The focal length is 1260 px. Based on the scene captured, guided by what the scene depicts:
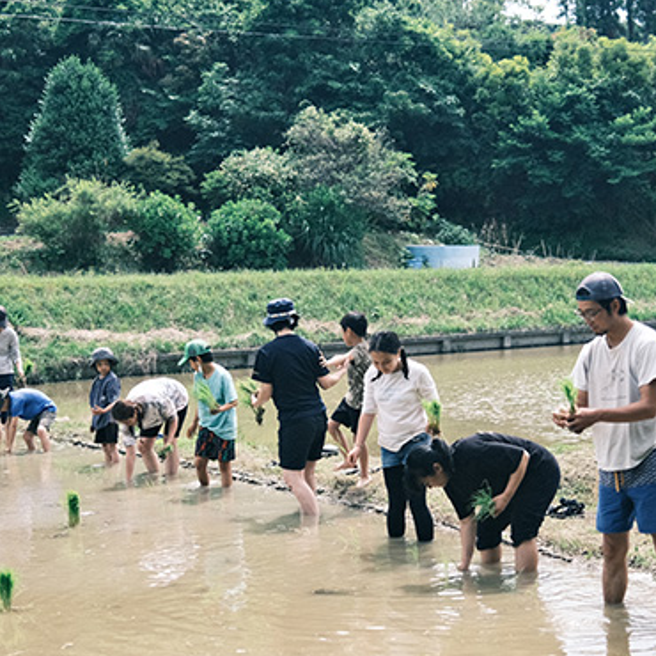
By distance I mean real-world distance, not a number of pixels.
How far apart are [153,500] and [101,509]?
534 mm

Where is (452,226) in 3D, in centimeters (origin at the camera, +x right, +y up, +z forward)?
(460, 374, 4660)

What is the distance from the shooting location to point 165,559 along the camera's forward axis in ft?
27.0

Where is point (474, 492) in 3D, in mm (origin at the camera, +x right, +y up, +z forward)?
(841, -942, 7207)

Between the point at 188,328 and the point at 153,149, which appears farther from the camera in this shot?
the point at 153,149

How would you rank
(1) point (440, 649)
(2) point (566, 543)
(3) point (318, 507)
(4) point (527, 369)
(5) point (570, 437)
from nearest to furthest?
(1) point (440, 649)
(2) point (566, 543)
(3) point (318, 507)
(5) point (570, 437)
(4) point (527, 369)

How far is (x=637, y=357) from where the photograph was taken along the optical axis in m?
6.03

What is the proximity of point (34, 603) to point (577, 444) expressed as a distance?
7.72 metres

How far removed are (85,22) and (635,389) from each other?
41.7 m

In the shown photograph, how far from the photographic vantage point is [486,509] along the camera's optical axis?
286 inches

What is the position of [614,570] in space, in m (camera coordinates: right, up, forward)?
(1.51, -1.27, 6.57)

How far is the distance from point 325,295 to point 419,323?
99.0 inches

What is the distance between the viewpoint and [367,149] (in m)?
40.4

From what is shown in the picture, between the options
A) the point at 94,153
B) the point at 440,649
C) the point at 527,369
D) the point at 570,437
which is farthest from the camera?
the point at 94,153

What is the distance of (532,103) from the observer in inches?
1931

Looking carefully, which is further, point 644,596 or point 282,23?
point 282,23

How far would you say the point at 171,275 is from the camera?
31334mm

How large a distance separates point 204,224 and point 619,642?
3165 cm

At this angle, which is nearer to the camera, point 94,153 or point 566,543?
point 566,543

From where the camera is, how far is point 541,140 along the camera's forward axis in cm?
4876

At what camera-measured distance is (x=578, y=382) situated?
640 cm

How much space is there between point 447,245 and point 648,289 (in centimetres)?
917

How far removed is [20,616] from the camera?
6.83 m
